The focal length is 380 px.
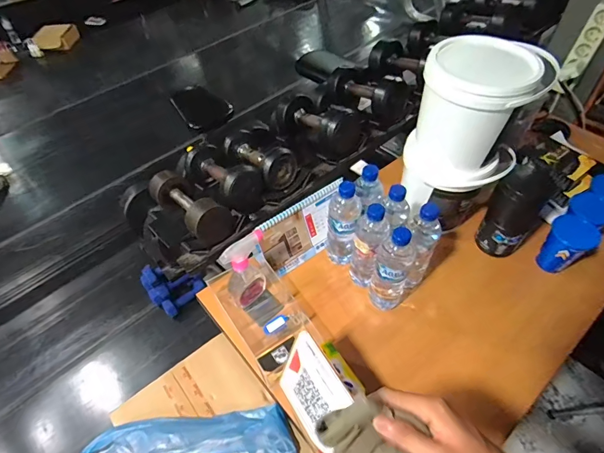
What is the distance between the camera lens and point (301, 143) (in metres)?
1.215

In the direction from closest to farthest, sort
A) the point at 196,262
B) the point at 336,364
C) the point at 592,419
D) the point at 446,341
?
the point at 336,364 → the point at 446,341 → the point at 196,262 → the point at 592,419

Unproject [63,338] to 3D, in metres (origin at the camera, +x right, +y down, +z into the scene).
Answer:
(-1.122, 0.527, 1.775)

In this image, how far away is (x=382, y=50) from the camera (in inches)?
53.25

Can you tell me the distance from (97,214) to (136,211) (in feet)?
3.858

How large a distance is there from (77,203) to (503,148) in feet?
7.432

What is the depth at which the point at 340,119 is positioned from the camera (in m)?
0.997

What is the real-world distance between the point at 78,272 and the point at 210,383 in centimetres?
180.0

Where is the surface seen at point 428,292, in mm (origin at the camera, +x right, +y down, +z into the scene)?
(276, 145, 834)

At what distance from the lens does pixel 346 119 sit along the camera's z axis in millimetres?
1014

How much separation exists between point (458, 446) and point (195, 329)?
1.668 metres

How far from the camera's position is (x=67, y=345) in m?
1.744

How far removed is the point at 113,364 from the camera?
5.461ft

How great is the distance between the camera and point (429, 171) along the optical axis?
32.07 inches

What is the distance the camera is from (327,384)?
21.47 inches

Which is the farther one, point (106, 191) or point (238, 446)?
point (106, 191)

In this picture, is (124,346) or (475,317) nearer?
(475,317)

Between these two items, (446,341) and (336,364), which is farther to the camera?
(446,341)

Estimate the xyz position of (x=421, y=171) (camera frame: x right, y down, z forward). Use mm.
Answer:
(260, -120, 829)

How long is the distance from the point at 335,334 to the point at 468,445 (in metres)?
0.486

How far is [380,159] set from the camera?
2343mm

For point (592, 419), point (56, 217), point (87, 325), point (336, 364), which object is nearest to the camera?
point (336, 364)

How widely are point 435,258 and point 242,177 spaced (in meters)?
0.489
